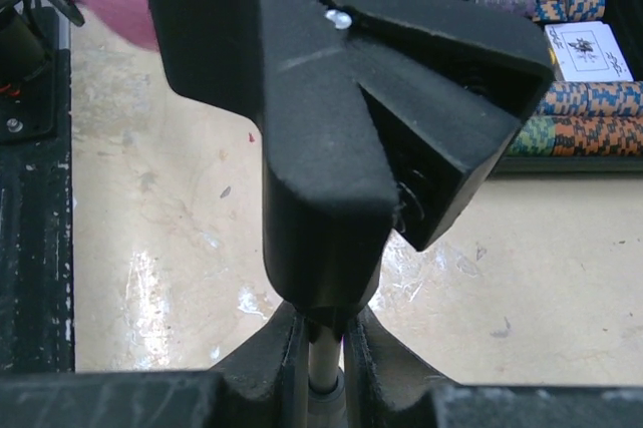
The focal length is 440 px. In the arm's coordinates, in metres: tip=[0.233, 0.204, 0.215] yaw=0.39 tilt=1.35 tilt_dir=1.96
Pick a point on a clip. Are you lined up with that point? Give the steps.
Clip: at (350, 130)
Going straight down, the gripper lands at: (325, 323)
Gap right in the image ≈ 0.004 m
Gap up in the image ≈ -0.004 m
Image right, in the arm's axes = (cos(yaw), sin(yaw)) = (cos(0.39), sin(0.39)) = (0.925, 0.380)
Image up, in the arm's axes = (-sin(yaw), cos(yaw)) = (-0.380, 0.925)
Move = gap right × image right + gap up × image up = 0.004 × (0.925, 0.380) + (-0.004) × (-0.380, 0.925) = (0.005, -0.002) m
New position = tip + move = (0.233, 0.204) + (0.005, -0.002) = (0.238, 0.202) m
Length of the move = √(0.005² + (-0.002)²) = 0.005 m
Lined up (within 0.02 m)? 0.005 < 0.02, so yes
